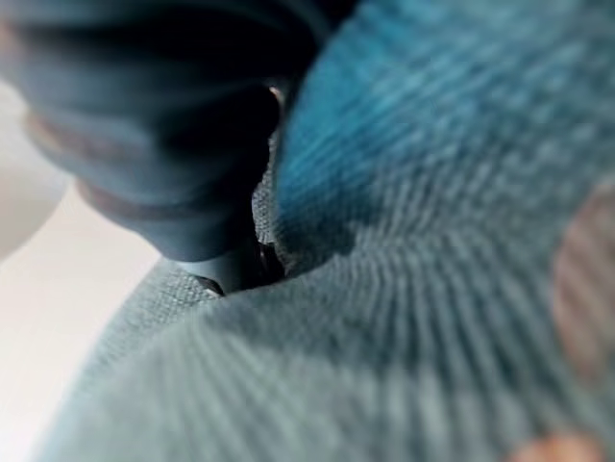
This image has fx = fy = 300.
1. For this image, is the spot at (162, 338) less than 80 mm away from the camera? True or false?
False
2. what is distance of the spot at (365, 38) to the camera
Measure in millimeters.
92 mm
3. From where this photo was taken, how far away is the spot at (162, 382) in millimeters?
83 mm
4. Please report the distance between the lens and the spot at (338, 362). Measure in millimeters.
63 mm
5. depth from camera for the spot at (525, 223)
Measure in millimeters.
75 mm
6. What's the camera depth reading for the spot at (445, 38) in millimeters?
85 mm
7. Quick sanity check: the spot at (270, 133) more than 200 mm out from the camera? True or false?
False
